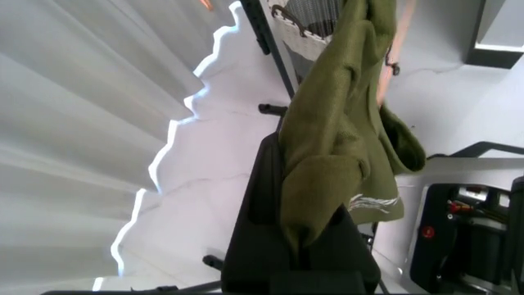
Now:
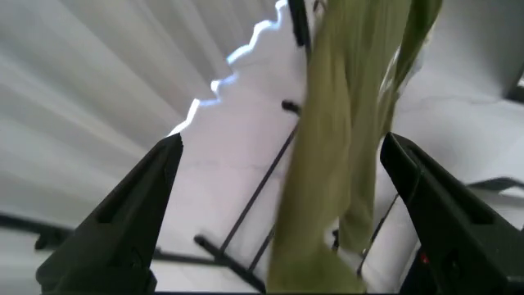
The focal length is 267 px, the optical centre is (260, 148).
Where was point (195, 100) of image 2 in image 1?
[172, 121]
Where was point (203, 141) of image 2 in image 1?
[189, 160]
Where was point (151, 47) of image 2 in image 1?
[116, 80]
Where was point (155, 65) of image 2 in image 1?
[124, 96]
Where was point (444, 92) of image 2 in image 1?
[409, 66]
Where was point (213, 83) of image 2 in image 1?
[186, 100]
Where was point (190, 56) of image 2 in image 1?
[157, 79]
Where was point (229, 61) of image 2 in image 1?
[197, 73]
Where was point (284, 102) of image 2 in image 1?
[260, 106]
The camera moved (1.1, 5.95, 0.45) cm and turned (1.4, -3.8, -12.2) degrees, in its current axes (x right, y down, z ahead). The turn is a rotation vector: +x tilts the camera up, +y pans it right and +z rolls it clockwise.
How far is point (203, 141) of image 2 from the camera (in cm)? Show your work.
Same point in image 1: (189, 160)
Lens distortion: small
With the camera's turn undone = (189, 160) rotated by (-1.4, 3.8, 12.2) degrees = (206, 153)
Parallax in y = 153 - 141 = 12 px
Pixels from centre = 153 - 148 = 5 px
Depth = (focal length · move down - pixels from centre · move ahead) / parallax = (267 · 5.95 - 5 · 0.45) / 12 = (1588.65 - 2.25) / 12 = 1586.4 / 12 = 132.2 cm
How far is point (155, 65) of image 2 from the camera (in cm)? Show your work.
Same point in image 1: (124, 96)
Lens distortion: small
With the camera's turn undone = (124, 96) rotated by (-1.4, 3.8, 12.2) degrees = (159, 79)
Parallax in y = 79 - 65 = 14 px
Pixels from centre = 79 - 148 = -69 px
Depth = (focal length · move down - pixels from centre · move ahead) / parallax = (267 · 5.95 - (-69) · 0.45) / 14 = (1588.65 - (-31.05)) / 14 = 1619.7 / 14 = 115.7 cm
